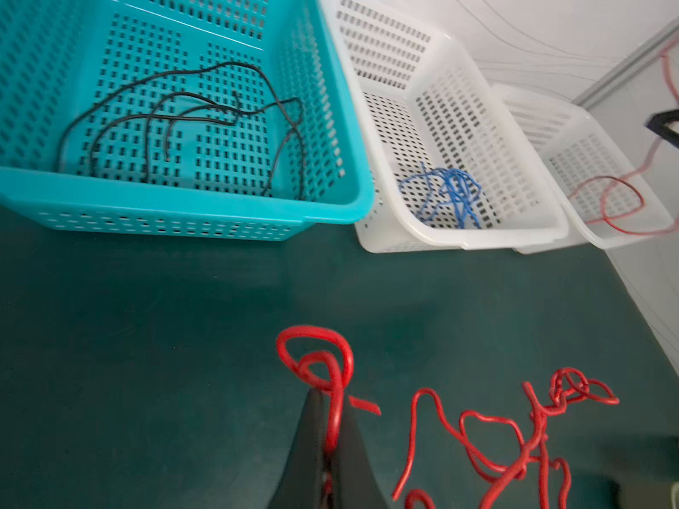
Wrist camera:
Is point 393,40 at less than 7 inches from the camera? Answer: no
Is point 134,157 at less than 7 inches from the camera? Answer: no
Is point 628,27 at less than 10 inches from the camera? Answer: no
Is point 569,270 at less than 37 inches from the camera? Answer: yes
